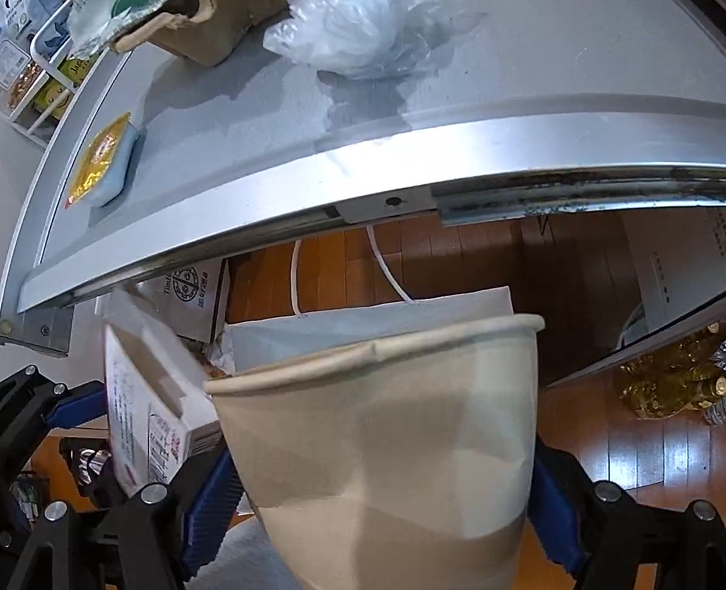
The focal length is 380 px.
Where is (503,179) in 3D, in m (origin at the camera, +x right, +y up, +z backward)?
(0.031, 0.026, -0.077)

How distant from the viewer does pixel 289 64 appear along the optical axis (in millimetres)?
124

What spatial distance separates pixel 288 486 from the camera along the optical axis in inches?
3.02

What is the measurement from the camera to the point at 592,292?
0.693m

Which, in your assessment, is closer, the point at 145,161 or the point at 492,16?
the point at 492,16

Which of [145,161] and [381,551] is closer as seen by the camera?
[381,551]

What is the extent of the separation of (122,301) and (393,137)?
0.123m

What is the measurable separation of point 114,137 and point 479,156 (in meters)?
0.153

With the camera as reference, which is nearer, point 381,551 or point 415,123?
point 381,551

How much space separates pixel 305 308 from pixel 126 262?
0.808 meters

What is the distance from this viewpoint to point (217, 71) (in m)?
0.142

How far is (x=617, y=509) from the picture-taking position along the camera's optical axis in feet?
0.194

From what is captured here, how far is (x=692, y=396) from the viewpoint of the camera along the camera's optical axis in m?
0.431

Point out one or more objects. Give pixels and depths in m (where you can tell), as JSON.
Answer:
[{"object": "dented paper cup", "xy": [392, 461], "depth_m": 0.071}, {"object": "bench", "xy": [460, 138], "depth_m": 0.081}, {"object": "crumpled plastic bag", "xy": [351, 23], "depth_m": 0.084}, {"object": "white paper bag", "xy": [302, 333]}]

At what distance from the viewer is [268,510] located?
8.0 cm

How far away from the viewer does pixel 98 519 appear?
2.42 inches

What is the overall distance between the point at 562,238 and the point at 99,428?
1056 mm

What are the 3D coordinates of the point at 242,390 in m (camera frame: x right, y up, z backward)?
(-0.026, -0.020, -0.076)
